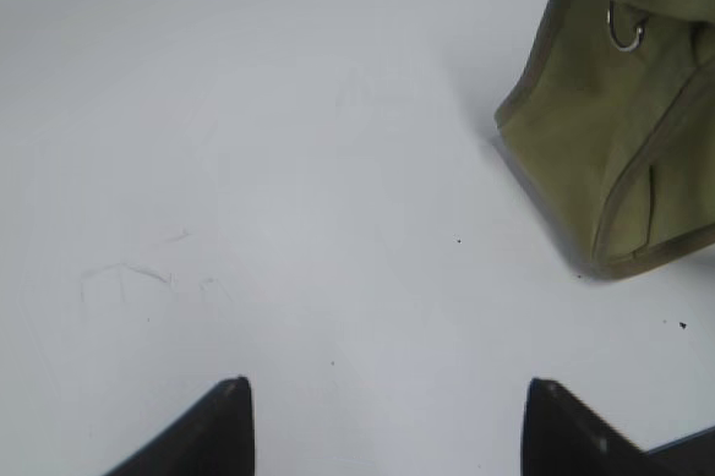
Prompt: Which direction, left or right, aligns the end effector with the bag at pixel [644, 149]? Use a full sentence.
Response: To grasp the bag at pixel [644, 149], the jaws have to slide right.

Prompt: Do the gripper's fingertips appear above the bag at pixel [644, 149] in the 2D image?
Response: No.

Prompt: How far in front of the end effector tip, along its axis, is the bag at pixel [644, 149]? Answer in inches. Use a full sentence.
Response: The forward offset of the bag at pixel [644, 149] from the gripper's fingertips along the tool axis is 8.9 inches.

